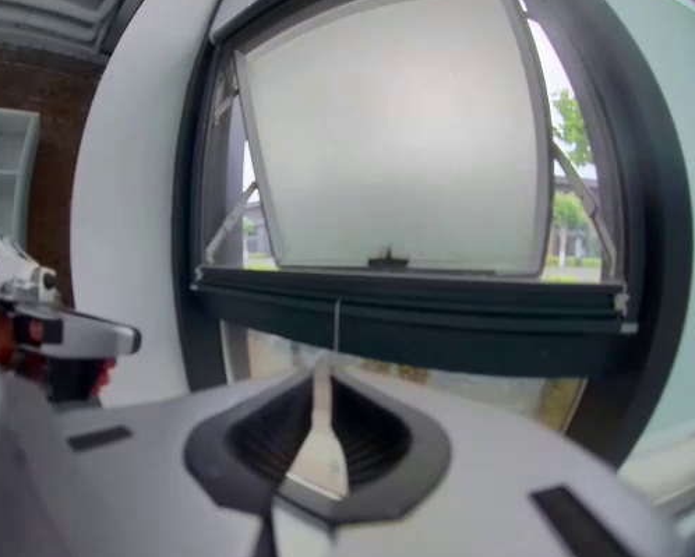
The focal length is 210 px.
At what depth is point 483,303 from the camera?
237 mm

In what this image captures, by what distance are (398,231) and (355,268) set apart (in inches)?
6.43

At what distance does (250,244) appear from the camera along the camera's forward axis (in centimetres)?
72.0

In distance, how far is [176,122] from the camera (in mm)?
376

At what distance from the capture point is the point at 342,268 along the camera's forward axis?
634mm

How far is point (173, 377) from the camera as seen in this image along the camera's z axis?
17.51 inches

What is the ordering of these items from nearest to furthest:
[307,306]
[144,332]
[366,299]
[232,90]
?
1. [366,299]
2. [307,306]
3. [144,332]
4. [232,90]

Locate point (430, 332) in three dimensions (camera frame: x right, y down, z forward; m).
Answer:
(0.108, 0.070, 0.265)

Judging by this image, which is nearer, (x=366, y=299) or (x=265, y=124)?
(x=366, y=299)

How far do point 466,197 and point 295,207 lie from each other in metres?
0.50

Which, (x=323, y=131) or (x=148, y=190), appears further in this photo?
(x=323, y=131)

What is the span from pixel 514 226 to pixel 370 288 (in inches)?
17.30

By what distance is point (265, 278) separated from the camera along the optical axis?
0.36 m

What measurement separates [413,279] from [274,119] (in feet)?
2.10

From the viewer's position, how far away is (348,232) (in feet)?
2.04

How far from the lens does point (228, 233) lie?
551 millimetres

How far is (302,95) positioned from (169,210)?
491 millimetres

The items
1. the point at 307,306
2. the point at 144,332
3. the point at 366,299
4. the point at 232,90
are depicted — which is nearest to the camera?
the point at 366,299

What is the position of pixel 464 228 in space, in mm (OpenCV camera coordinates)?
(298, -124, 501)

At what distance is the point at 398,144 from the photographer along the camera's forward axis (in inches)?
18.28

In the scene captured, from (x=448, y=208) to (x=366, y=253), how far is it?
258mm

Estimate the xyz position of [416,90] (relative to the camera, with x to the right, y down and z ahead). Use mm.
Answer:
(177, -439, 387)

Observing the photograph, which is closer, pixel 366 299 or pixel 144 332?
pixel 366 299
